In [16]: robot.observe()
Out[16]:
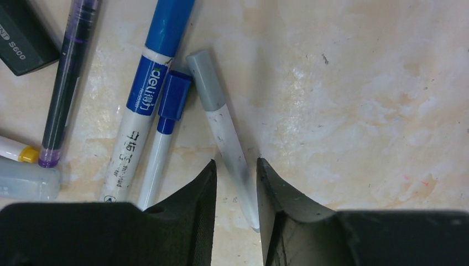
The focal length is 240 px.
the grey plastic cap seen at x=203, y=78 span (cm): 3.0
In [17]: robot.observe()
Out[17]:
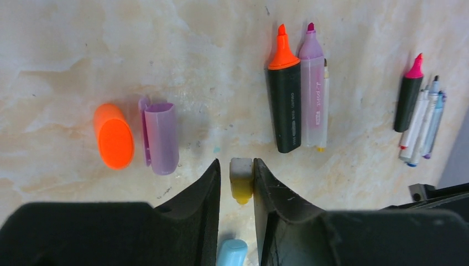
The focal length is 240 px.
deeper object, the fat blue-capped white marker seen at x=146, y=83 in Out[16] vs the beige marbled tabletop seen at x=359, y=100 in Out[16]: beige marbled tabletop
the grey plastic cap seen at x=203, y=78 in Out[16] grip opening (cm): 1.2
